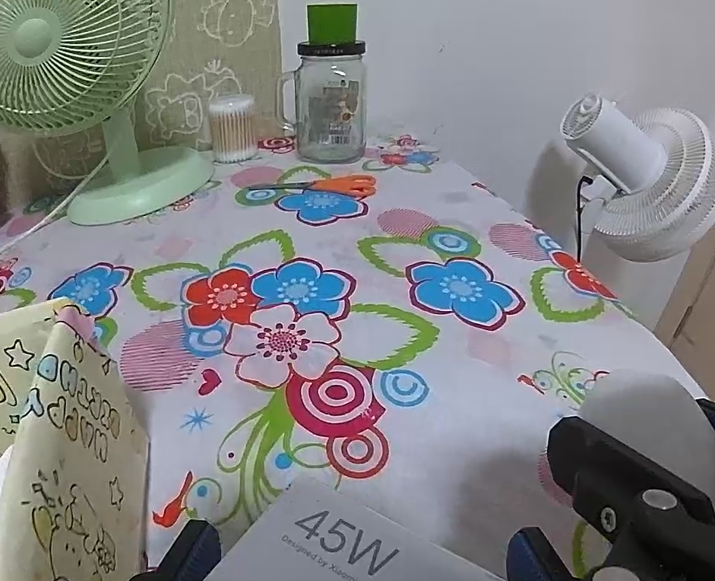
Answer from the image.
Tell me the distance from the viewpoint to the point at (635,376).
11 cm

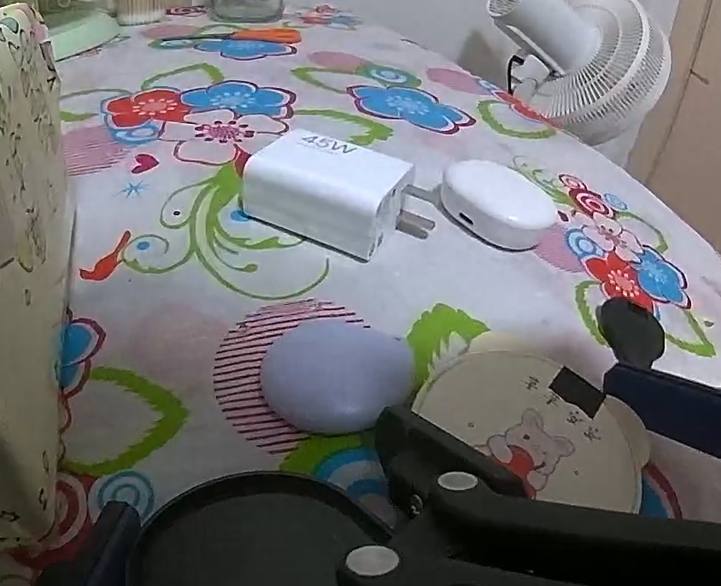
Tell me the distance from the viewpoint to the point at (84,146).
25 cm

